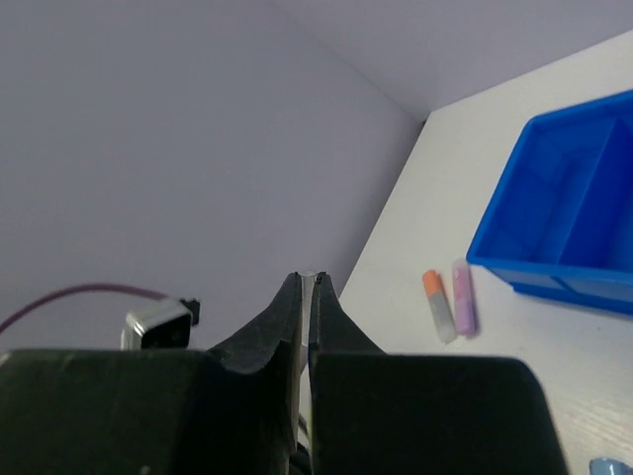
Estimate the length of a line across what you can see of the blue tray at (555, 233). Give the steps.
Actual span ≈ 20.7 cm
Edge pixels: (549, 113), (549, 298)
Span in pixels = 298 - 113 = 185 px
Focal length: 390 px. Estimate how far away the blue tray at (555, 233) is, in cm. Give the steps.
Depth = focal length · actual span / span in pixels = 390 · 20.7 / 185 = 43.6 cm
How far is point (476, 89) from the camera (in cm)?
74.6
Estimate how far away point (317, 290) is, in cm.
12.3
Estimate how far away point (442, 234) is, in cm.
62.7
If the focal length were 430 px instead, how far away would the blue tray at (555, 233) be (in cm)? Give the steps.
Depth = focal length · actual span / span in pixels = 430 · 20.7 / 185 = 48.1 cm
